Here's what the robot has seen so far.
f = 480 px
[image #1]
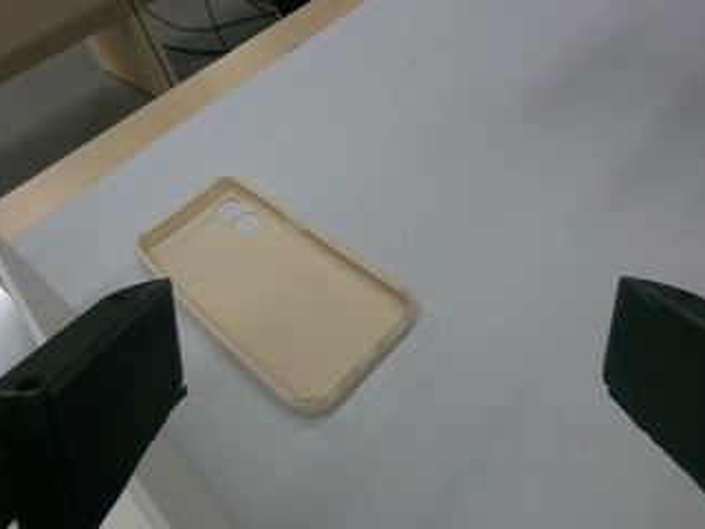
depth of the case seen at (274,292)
0.27 m.
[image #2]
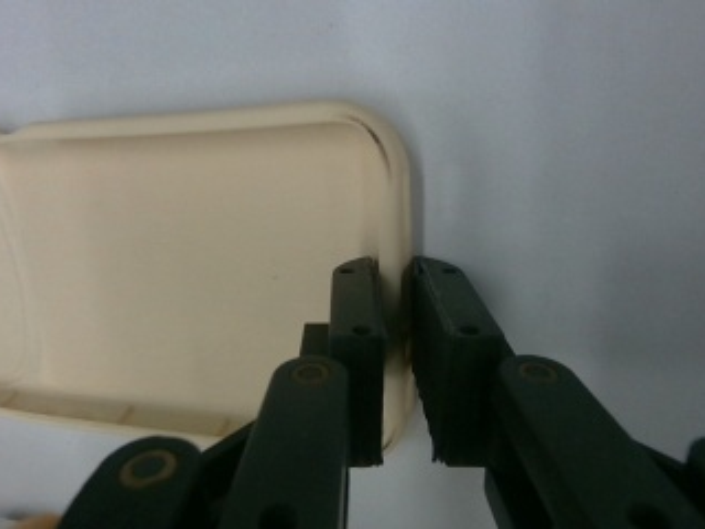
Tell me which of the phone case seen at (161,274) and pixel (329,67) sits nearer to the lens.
Pixel (329,67).
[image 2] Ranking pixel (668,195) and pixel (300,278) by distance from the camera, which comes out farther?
Pixel (300,278).
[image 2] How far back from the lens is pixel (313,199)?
0.11 m.
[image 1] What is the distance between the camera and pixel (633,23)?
0.38 m.
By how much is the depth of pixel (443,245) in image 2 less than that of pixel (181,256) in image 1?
0.19 m.
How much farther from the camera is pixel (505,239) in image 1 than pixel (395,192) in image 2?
0.17 m.
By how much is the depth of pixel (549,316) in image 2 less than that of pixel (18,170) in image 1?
1.57 m.
